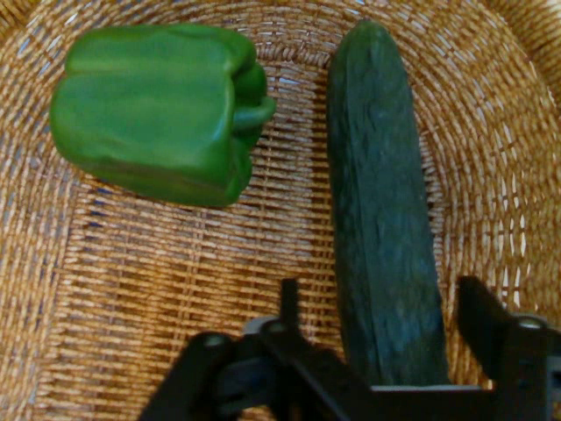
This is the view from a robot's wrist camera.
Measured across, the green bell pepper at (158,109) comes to 8 cm.
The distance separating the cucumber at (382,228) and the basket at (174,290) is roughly 11 cm.
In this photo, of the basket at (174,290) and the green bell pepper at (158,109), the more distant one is the basket.
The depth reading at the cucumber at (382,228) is 20 cm.
